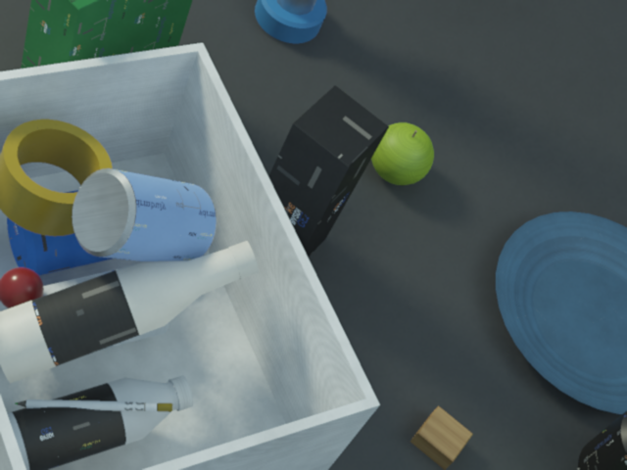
distance camera the block @ 441,438
In cm, please. Number only. -> 116.8
distance camera the bottle @ 111,308
In cm, please. Number only. -> 100.1
distance camera the point at 120,414
In cm, please. Number only. -> 103.3
distance camera the ball @ 20,287
In cm, please. Number only. -> 103.8
distance camera the point at 329,11
In cm, please. Number only. -> 147.9
